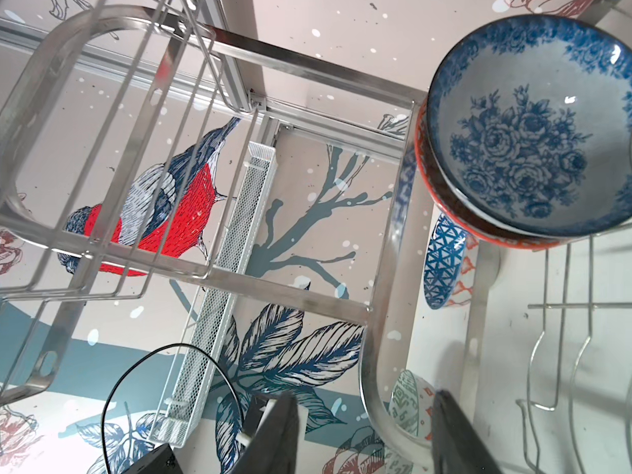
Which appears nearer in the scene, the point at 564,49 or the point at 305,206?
the point at 564,49

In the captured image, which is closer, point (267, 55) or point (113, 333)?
point (267, 55)

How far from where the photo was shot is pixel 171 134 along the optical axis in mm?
718

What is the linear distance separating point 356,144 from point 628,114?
56.0 cm

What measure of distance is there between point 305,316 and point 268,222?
0.186 metres

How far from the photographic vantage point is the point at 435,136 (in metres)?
0.173

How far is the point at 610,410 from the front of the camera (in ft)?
0.625

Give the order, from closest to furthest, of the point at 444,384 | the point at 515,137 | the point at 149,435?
1. the point at 515,137
2. the point at 444,384
3. the point at 149,435

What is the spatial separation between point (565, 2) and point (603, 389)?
0.348m

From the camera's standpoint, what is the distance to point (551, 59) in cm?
17.6

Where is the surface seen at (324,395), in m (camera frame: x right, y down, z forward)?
(0.021, 0.271, 0.655)

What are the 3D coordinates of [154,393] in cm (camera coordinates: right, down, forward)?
(-27.2, 25.1, 65.7)

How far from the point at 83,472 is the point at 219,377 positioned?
0.238 metres

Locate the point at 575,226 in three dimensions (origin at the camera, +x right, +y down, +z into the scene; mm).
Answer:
(126, -5, 150)

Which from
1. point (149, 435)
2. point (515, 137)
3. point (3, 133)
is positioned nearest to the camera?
point (515, 137)

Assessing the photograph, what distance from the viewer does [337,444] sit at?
644 millimetres

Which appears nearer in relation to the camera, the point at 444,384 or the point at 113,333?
the point at 444,384

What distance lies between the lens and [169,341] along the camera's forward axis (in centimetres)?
67.0

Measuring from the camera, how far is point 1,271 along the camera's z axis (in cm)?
68.5

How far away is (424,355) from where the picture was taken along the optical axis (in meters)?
0.515

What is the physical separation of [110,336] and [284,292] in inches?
22.57

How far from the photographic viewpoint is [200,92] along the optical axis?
696 millimetres

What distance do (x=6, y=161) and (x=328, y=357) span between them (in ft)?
1.777
